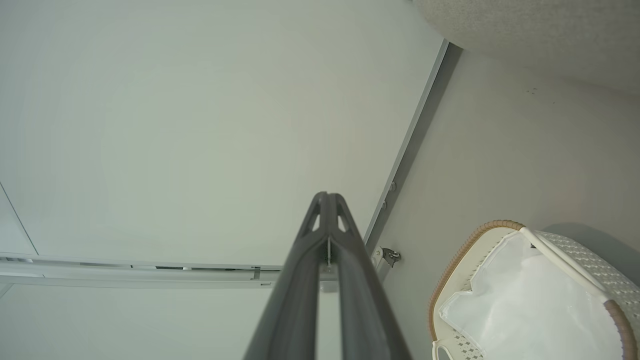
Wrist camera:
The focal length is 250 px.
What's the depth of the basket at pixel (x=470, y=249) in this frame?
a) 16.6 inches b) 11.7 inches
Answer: a
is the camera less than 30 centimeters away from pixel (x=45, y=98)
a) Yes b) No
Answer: b
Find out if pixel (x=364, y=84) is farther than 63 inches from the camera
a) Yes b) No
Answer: b
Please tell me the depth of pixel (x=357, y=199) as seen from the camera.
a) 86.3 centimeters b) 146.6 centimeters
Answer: a
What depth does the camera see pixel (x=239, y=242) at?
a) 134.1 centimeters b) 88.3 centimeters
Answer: b
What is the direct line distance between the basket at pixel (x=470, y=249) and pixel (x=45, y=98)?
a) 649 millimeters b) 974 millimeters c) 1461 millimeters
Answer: b
